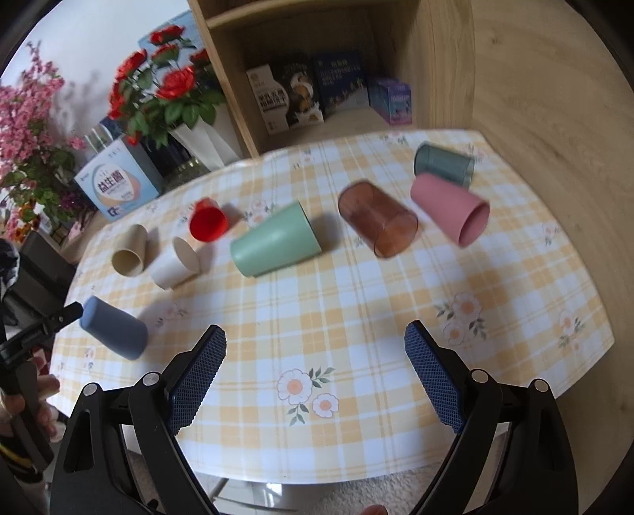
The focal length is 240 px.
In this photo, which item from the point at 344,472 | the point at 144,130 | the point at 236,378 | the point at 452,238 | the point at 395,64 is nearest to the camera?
the point at 344,472

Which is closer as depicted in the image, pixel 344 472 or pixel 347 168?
pixel 344 472

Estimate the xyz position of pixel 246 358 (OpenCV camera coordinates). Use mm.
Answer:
(-77, 111, 264)

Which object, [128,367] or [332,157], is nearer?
[128,367]

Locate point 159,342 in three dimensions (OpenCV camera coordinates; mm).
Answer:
(-229, 118, 300)

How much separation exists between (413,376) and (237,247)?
0.825ft

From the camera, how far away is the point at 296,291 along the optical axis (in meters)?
0.303

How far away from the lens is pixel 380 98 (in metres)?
0.552

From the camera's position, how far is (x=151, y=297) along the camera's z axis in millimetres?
356

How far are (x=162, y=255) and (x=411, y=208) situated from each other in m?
0.384

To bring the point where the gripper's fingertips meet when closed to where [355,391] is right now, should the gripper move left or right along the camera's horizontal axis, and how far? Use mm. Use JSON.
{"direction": "right", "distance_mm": 42}

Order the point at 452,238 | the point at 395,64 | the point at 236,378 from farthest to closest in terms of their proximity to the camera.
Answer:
the point at 395,64 → the point at 452,238 → the point at 236,378

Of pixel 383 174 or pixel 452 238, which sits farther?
pixel 383 174

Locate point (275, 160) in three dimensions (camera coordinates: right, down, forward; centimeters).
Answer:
(-8.0, -21.9, 48.6)

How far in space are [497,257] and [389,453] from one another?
27.4 cm

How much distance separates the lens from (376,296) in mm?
276

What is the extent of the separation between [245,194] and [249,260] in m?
0.213

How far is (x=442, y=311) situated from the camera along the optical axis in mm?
246

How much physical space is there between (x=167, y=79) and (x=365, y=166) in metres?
0.415

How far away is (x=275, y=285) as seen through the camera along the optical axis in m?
0.315

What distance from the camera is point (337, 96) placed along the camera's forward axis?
63.6 centimetres

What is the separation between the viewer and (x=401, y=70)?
18.34 inches

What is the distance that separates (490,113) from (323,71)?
0.480 m

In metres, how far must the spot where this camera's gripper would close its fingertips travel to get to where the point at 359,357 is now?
0.136

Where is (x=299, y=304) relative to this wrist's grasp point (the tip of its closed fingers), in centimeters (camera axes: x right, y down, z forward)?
(-1.7, 1.3, 16.3)

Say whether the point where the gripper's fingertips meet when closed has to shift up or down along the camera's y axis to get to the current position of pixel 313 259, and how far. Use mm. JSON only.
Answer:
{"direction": "up", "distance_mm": 42}

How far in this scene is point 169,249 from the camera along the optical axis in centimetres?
31.5
